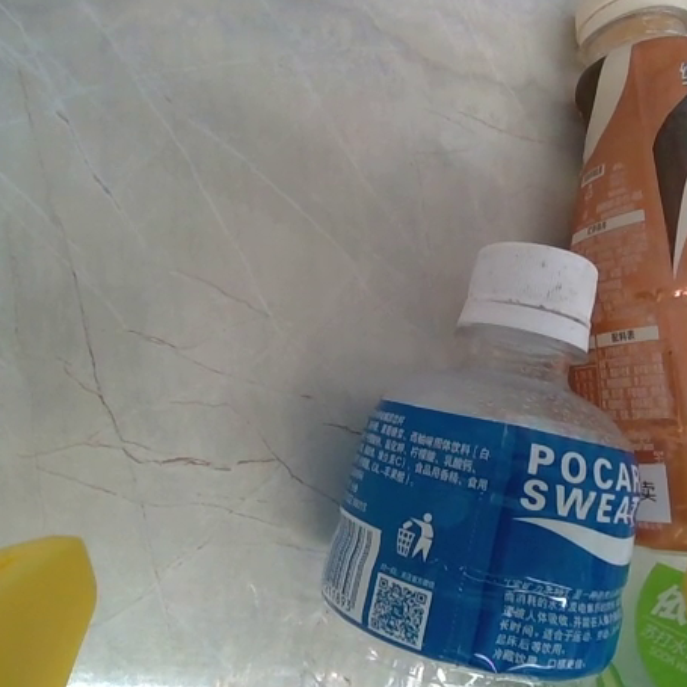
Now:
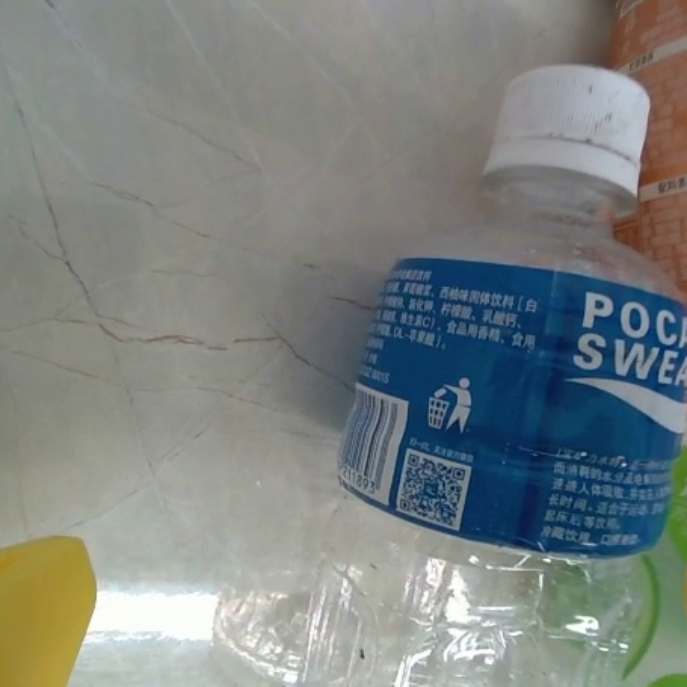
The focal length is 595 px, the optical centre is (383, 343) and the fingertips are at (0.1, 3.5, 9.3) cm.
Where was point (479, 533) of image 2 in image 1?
[438, 653]
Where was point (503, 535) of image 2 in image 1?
[460, 655]
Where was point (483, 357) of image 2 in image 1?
[444, 496]
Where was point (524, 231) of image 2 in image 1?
[486, 383]
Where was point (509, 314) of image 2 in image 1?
[466, 460]
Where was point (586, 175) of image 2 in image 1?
[540, 335]
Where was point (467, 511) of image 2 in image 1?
[428, 632]
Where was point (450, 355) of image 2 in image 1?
[417, 492]
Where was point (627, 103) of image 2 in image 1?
[575, 275]
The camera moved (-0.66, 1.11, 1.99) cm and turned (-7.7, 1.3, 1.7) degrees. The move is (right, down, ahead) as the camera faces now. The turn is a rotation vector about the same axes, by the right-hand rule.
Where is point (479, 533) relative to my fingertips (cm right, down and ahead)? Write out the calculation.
In image 1: (438, 653)
Lens distortion: small
Without the rotation = (438, 653) rotated by (7.7, -1.3, -1.7) degrees = (429, 556)
Shift in x = 429 − 479 = -50 px
Pixels from centre = 429 − 383 = 46 px
Depth = (focal length × move right − pixels from centre × move ahead) ÷ shift = (595 × (-0.66) − 46 × 1.99) ÷ (-50) = (-392.7 − 91.54) ÷ (-50) = -484.24 ÷ (-50) = 9.7 cm
Right of the camera = (x − centre x) × depth ÷ focal length = (479 − 383) × 9.7 ÷ 595 = 1.6 cm
Down from the camera = (y − centre y) × depth ÷ focal length = (533 − 343) × 9.7 ÷ 595 = 3.1 cm
From the fingertips = (right, down, depth) − fingertips = (1.6, 3.1, 9.7) − (0.1, 3.5, 9.3) = (1.5, -0.4, 0.4) cm
Would closing now pinch that exact spot? maybe
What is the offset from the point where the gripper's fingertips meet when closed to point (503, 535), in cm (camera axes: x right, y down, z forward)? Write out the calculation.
In image 1: (460, 655)
Lens distortion: small
Without the rotation = (460, 655) rotated by (7.7, -1.3, -1.7) degrees = (450, 557)
Shift in x = 450 − 503 = -53 px
Pixels from centre = 450 − 383 = 67 px
Depth = (focal length × move right − pixels from centre × move ahead) ÷ shift = (595 × (-0.66) − 67 × 1.99) ÷ (-53) = (-392.7 − 133.33) ÷ (-53) = -526.03 ÷ (-53) = 9.9 cm
Right of the camera = (x − centre x) × depth ÷ focal length = (503 − 383) × 9.9 ÷ 595 = 2.0 cm
Down from the camera = (y − centre y) × depth ÷ focal length = (535 − 343) × 9.9 ÷ 595 = 3.2 cm
From the fingertips = (right, down, depth) − fingertips = (2.0, 3.2, 9.9) − (0.1, 3.5, 9.3) = (1.9, -0.3, 0.6) cm
Would closing now pinch that exact spot? maybe
